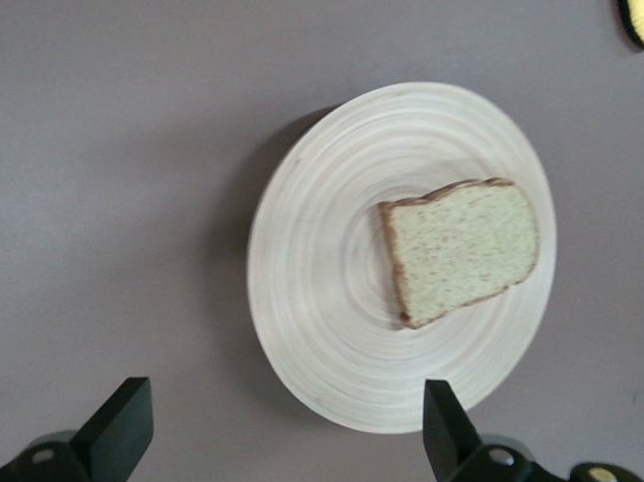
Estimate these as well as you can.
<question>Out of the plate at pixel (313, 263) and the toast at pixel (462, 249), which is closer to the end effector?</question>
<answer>The nearer one: the plate.</answer>
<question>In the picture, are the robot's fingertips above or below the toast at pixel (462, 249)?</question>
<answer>In the picture, the robot's fingertips are below the toast at pixel (462, 249).</answer>
